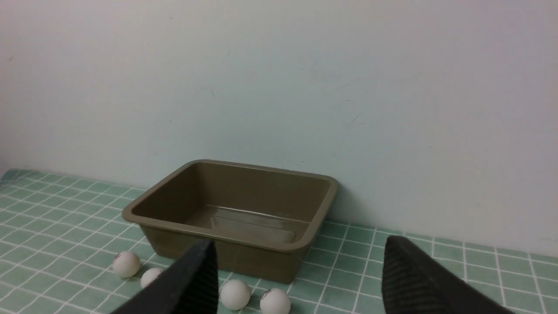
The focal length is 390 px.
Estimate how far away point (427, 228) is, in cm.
66.7
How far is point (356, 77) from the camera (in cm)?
59.6
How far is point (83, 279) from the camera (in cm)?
58.2
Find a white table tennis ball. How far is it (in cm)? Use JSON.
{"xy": [127, 264], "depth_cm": 57.6}
